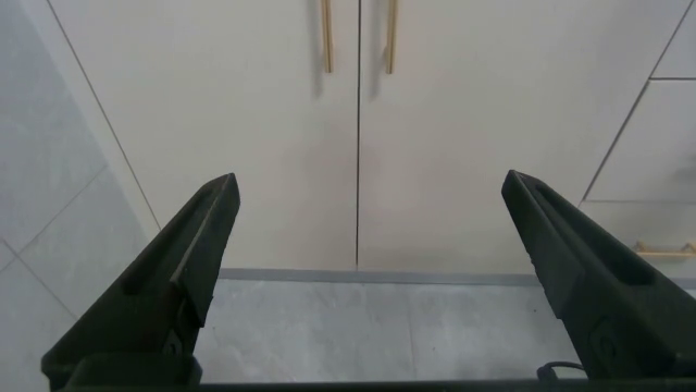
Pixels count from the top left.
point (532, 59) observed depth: 478 millimeters.
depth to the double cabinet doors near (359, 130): 557 millimeters.
